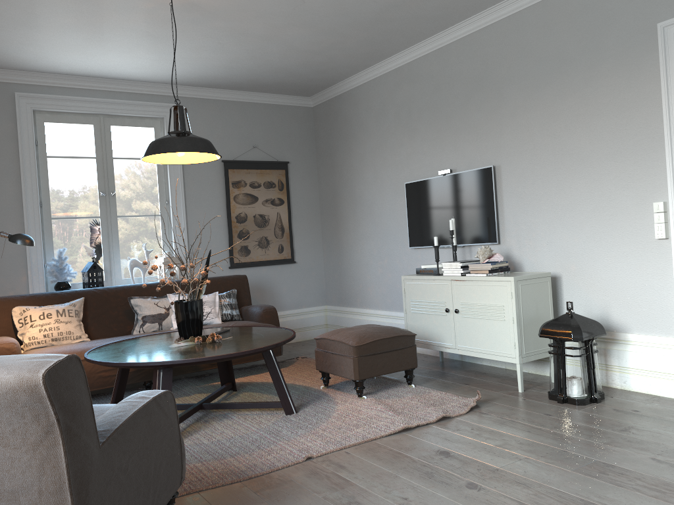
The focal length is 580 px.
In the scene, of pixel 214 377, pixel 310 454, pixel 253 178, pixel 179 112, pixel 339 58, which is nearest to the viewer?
pixel 310 454

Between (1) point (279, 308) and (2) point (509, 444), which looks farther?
(1) point (279, 308)

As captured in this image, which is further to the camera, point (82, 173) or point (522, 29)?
point (82, 173)

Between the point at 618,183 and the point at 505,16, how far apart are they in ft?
5.13

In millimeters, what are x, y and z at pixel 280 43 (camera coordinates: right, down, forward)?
(-464, -1698, 4813)

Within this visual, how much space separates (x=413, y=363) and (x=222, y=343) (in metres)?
1.34

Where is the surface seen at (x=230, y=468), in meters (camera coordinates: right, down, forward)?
(-0.51, 1.05, 2.79)

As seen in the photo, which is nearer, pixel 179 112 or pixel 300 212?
pixel 179 112

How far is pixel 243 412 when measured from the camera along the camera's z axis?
3740mm

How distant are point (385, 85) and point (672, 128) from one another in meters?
2.80

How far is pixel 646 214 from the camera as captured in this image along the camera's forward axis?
11.7 ft

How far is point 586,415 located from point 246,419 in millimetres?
1981

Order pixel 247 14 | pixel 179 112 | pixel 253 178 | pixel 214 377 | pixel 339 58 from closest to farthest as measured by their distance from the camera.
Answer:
1. pixel 179 112
2. pixel 247 14
3. pixel 214 377
4. pixel 339 58
5. pixel 253 178

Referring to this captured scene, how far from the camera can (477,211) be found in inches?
183

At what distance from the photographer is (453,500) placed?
232 cm

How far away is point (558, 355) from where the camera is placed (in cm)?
352

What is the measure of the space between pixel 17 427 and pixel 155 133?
464cm

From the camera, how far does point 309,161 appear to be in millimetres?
6688

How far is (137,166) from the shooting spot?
568cm

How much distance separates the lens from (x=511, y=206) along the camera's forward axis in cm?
442

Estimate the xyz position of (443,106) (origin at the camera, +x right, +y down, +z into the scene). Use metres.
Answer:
(0.91, -1.21, 4.95)

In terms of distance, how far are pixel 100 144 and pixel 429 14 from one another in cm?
322

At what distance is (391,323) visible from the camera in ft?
18.6
